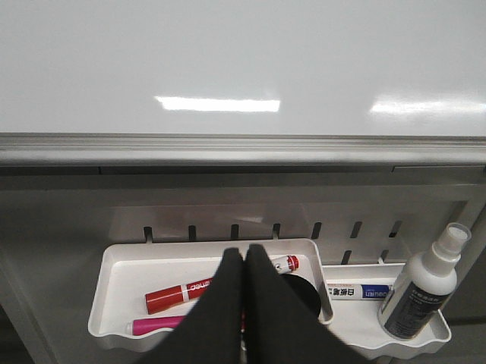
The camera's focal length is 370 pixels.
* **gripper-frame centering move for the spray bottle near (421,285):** right: 14.7 cm, down: 12.4 cm
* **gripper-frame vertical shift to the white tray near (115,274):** down: 13.5 cm
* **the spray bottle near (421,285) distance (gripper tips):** 24.7 cm
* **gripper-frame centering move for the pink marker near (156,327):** left: 7.2 cm, down: 15.3 cm
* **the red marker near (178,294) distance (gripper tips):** 23.2 cm
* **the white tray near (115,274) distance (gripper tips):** 26.2 cm
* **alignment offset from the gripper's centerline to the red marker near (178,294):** left: 5.7 cm, down: 14.4 cm
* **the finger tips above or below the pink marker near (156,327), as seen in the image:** above
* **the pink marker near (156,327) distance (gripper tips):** 22.1 cm
